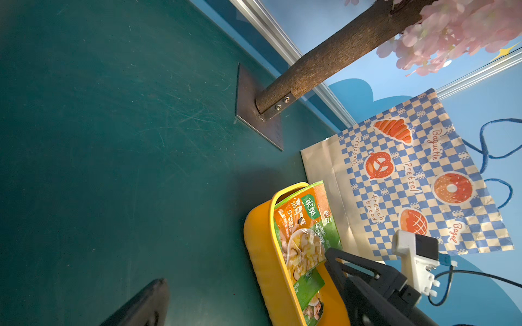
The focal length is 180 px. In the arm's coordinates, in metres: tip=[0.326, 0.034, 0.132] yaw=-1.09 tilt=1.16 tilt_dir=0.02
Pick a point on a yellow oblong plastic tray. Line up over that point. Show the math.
Yellow oblong plastic tray: pixel (274, 281)
Where the gripper would land: (165, 279)
Error right in the picture ~ 0.105 m
Error up in the picture ~ -0.002 m
Picture right, in the arm's axes = (cos(yaw), sin(yaw)) = (cos(-1.09), sin(-1.09)) = (0.462, -0.887)
Picture up, in the arm's axes = (-sin(yaw), cos(yaw)) = (0.887, 0.462)
Move = error right * picture right + error up * picture up = 0.105 * (0.462, -0.887) + (-0.002) * (0.887, 0.462) = (0.047, -0.094) m
New position = tip + move = (0.326, 0.034) + (0.047, -0.094) = (0.373, -0.060) m
Length of the move = sqrt(0.047**2 + (-0.094)**2) = 0.105 m
Lined up before the move (within 0.02 m)? 0.105 >= 0.02, so no
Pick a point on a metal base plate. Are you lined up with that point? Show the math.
Metal base plate: pixel (269, 128)
Where the gripper would land: (165, 279)
Error right in the picture ~ 0.147 m
Error up in the picture ~ 0.257 m
Picture right, in the arm's axes = (cos(yaw), sin(yaw)) = (cos(-1.09), sin(-1.09)) = (0.462, -0.887)
Picture up, in the arm's axes = (-sin(yaw), cos(yaw)) = (0.887, 0.462)
Move = error right * picture right + error up * picture up = 0.147 * (0.462, -0.887) + 0.257 * (0.887, 0.462) = (0.296, -0.012) m
New position = tip + move = (0.326, 0.034) + (0.296, -0.012) = (0.622, 0.022) m
Length of the move = sqrt(0.296**2 + (-0.012)**2) = 0.296 m
Lined up (within 0.02 m)? 0.296 >= 0.02, so no
